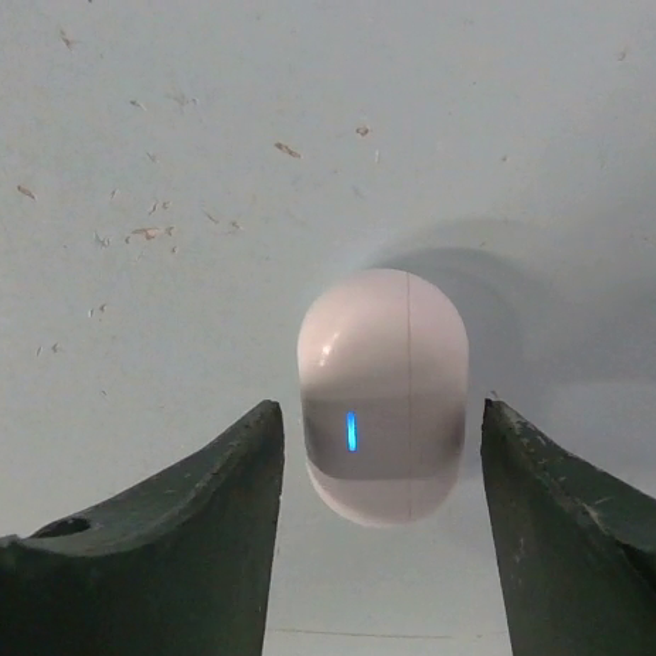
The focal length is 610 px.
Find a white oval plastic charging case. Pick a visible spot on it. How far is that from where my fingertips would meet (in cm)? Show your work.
Where the fingertips would meet: at (382, 413), depth ≈ 14.9 cm
White oval plastic charging case: at (381, 343), depth ≈ 12.9 cm
Forward = object depth - fingertip depth = 12.9 - 14.9 = -2.0 cm
Right of the fingertips ≈ 0.0 cm
Down from the fingertips ≈ -1.7 cm
Total distance = √(forward² + right² + down²) = √((-2.0)² + 0.0² + (-1.7)²) = 2.6 cm
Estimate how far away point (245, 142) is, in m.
0.14
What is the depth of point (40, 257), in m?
0.15
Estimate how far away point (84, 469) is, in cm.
17.3
